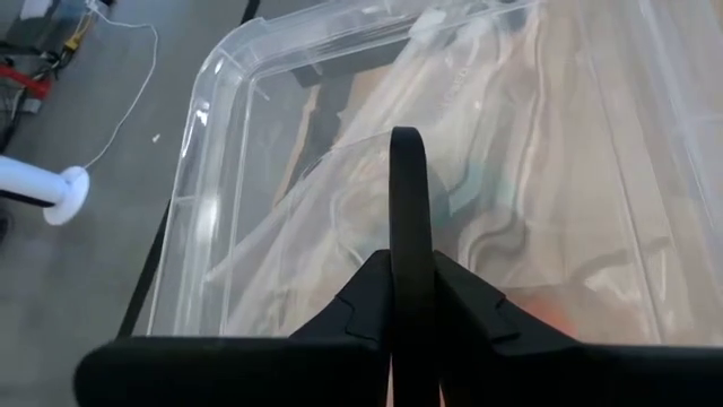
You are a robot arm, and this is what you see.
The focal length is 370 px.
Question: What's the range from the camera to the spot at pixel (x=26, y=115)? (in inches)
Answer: 87 inches, roughly.

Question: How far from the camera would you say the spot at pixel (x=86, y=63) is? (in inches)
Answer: Estimated at 85 inches.

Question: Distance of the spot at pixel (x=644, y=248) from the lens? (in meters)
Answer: 0.22 meters or so.

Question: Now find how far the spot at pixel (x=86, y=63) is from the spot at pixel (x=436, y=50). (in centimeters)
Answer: Estimated: 262 centimeters.

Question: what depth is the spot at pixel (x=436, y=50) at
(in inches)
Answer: Its depth is about 13 inches.

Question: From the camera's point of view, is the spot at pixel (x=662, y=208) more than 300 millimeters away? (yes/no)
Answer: no

